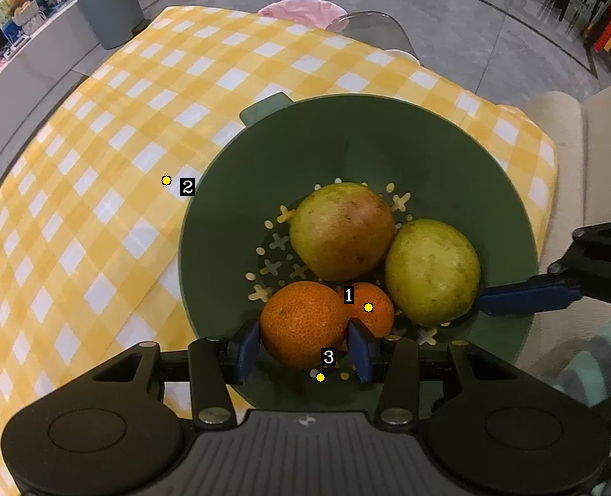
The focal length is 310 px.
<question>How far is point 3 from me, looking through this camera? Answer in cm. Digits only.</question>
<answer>18.6</answer>
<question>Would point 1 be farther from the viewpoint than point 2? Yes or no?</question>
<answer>no</answer>
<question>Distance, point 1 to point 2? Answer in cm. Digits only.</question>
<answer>20.8</answer>
